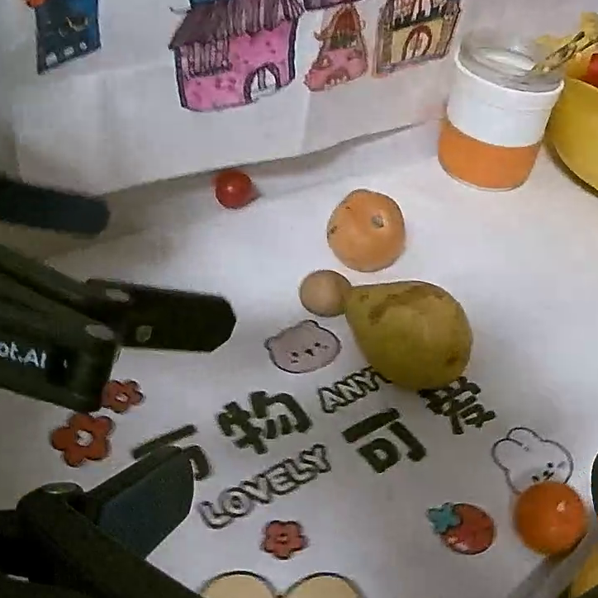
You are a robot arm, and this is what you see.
If you subtract the horizontal image position of the pear from that of the small orange at x=548, y=511, measured from the left edge, is the result positive? Format: JSON -> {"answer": "yes"}
A curtain drawn across the picture starting from the right side would cover which first, the small orange at x=548, y=511 or the pear? Format: JSON -> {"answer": "the small orange"}
